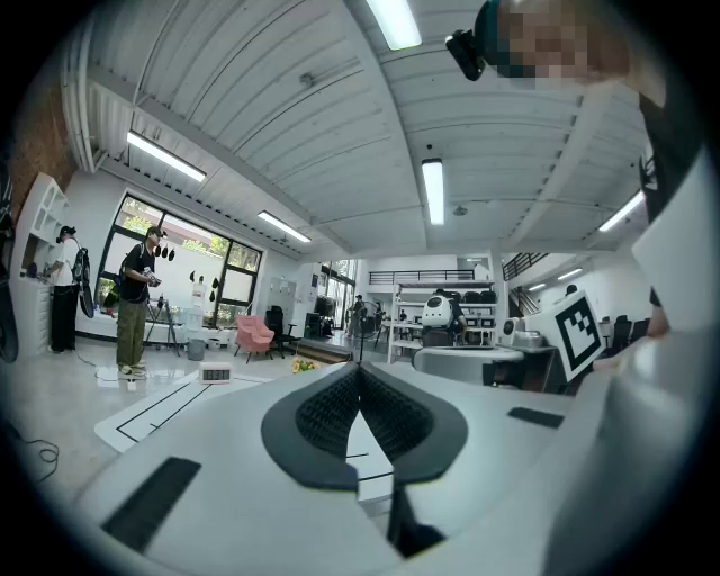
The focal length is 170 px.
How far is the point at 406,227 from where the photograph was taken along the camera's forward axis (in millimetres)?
3065

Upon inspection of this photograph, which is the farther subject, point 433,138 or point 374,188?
point 374,188

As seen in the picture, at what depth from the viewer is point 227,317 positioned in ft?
10.732

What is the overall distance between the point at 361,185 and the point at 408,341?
9.411 feet

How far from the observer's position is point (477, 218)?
2460 millimetres

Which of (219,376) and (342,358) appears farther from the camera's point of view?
(342,358)

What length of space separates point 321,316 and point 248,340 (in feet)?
7.729

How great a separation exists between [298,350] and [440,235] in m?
4.036

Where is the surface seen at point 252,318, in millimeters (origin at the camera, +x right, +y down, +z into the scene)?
(-2185, 730, 3135)

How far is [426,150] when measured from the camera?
4.814 ft

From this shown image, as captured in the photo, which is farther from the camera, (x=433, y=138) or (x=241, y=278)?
(x=241, y=278)

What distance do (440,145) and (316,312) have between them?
4.730m

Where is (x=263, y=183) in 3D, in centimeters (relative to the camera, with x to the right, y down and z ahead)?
(-135.7, -143.5, 204.3)

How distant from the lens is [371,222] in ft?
9.984

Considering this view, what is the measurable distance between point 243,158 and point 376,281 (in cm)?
375.9

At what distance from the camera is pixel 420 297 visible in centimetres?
342.4

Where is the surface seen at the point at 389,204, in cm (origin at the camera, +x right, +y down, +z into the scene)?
(48.8, -124.1, 247.6)

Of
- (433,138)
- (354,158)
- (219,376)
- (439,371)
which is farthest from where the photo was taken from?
(354,158)

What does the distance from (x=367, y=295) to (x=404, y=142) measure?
11.932 ft

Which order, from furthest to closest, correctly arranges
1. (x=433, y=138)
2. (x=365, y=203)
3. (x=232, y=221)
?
1. (x=232, y=221)
2. (x=365, y=203)
3. (x=433, y=138)

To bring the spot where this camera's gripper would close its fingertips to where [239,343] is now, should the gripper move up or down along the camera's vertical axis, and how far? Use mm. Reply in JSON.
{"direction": "down", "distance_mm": 1078}

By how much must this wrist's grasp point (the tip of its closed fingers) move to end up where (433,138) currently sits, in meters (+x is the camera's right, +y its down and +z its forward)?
(0.749, -1.513, 1.203)

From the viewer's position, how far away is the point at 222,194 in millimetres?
2279

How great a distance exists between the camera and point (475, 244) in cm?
308.9

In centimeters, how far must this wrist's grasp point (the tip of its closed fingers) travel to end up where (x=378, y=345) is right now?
409.1

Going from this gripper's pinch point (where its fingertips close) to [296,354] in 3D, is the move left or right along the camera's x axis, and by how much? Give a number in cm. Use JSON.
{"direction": "left", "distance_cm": 143.5}

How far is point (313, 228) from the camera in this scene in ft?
11.291
